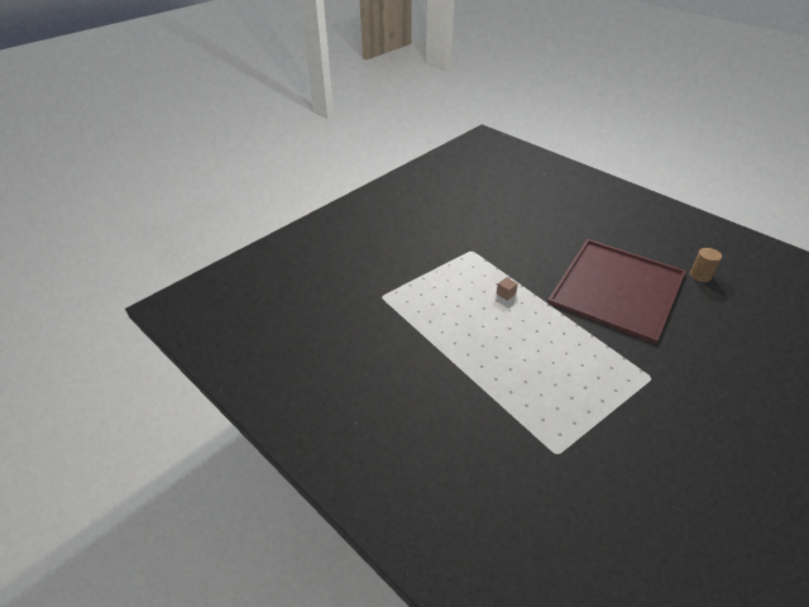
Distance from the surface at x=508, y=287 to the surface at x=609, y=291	8.5 inches
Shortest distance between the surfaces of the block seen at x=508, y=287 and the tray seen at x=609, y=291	2.5 inches
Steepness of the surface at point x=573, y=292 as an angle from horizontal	0 degrees
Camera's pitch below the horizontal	43 degrees
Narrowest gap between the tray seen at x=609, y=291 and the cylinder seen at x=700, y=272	0.5 inches
